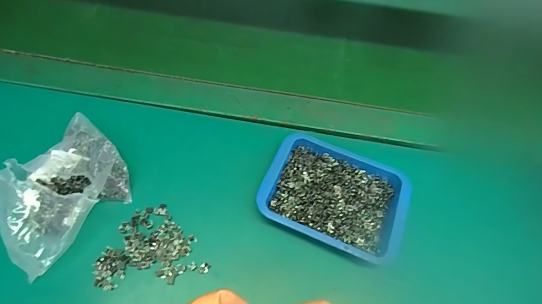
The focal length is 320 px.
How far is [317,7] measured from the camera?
72.1cm

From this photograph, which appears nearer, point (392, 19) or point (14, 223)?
point (14, 223)

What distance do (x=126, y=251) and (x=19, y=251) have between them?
9.8 centimetres

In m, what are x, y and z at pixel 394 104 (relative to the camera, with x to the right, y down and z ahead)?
(0.183, -0.070, 0.473)

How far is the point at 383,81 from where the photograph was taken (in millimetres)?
487

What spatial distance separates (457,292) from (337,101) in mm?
300

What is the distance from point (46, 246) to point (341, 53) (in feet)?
1.51

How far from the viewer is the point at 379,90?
484 millimetres

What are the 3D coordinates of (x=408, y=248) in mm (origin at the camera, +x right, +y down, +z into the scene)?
(198, 140, 461)

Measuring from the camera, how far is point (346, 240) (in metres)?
0.34

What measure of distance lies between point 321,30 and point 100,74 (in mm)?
504

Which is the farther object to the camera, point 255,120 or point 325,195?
point 255,120

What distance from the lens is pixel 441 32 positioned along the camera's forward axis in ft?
2.34

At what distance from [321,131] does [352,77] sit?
0.12 meters

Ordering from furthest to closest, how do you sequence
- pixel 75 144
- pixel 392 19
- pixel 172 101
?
1. pixel 392 19
2. pixel 172 101
3. pixel 75 144

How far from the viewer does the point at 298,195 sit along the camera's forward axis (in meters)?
0.36

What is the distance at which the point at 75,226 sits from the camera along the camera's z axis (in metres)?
0.31

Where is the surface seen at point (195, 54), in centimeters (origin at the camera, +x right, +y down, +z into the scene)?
(-12.5, -16.1, 52.6)

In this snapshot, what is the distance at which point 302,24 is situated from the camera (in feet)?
2.42

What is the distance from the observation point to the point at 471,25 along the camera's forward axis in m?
0.70

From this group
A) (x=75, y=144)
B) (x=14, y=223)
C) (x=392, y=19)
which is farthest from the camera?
(x=392, y=19)

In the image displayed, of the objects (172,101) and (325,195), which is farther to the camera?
(172,101)

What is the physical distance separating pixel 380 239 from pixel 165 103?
319mm
